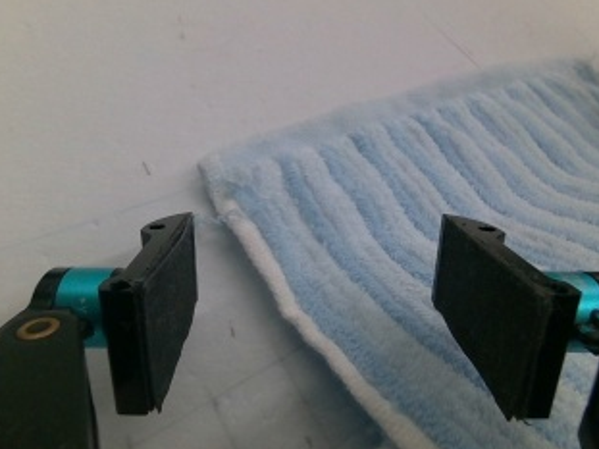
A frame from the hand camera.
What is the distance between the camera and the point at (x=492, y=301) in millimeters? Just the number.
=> 81
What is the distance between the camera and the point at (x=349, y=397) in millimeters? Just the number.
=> 100
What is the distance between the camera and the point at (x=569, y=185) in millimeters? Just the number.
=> 188
